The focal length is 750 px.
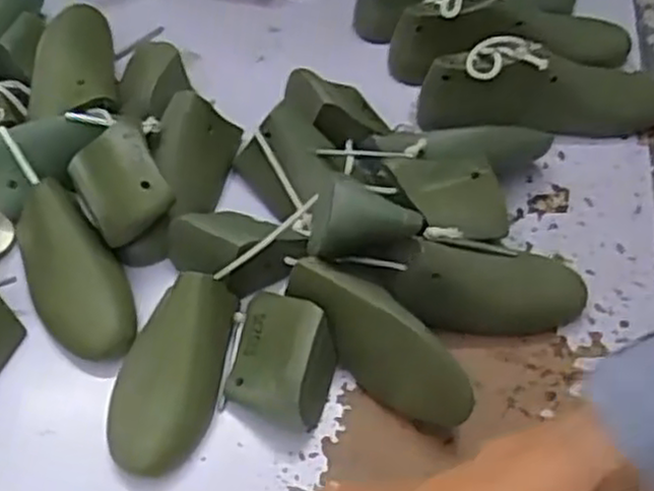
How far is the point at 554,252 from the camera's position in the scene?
698 mm

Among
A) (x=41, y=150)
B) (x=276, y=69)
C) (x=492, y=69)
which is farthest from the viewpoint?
(x=276, y=69)

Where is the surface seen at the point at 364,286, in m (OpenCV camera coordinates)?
(0.026, 0.033, 0.587)

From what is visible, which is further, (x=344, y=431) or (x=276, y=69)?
(x=276, y=69)

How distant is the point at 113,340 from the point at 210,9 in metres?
0.459

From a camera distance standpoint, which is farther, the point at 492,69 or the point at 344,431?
the point at 492,69

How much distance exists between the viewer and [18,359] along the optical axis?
594 mm

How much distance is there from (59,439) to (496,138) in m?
0.446

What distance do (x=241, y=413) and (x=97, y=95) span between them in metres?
0.330

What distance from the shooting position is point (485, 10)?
30.75 inches

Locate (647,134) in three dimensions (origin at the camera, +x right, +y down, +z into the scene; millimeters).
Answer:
(298, -100, 785)

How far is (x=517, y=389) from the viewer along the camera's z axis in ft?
1.997

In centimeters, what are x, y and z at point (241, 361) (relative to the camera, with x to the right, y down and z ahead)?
(-6.8, 9.1, 57.8)

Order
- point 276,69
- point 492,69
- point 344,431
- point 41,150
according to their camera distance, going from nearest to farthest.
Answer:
point 344,431 < point 41,150 < point 492,69 < point 276,69

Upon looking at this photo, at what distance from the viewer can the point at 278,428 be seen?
0.569 metres

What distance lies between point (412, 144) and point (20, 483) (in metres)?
0.418

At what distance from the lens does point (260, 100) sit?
2.852 feet

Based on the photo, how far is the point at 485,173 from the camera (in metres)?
0.666

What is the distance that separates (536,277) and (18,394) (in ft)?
1.412

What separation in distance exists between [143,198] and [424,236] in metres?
0.231

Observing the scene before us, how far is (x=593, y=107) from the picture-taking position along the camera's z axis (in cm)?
77.0

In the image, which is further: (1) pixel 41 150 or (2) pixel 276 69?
(2) pixel 276 69

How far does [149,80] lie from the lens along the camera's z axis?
0.786 m
